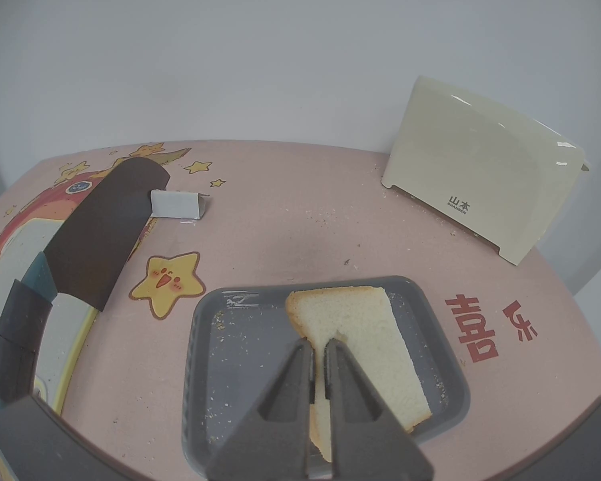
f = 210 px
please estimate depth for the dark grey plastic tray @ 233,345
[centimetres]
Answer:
11.7 cm
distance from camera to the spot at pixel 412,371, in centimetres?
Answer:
8.2 cm
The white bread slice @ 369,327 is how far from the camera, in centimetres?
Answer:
9.0 cm
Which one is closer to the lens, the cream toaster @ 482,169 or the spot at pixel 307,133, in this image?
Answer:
the cream toaster @ 482,169
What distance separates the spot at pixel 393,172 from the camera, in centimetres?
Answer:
26.3 cm
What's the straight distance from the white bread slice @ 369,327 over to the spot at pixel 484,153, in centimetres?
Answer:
22.6 cm
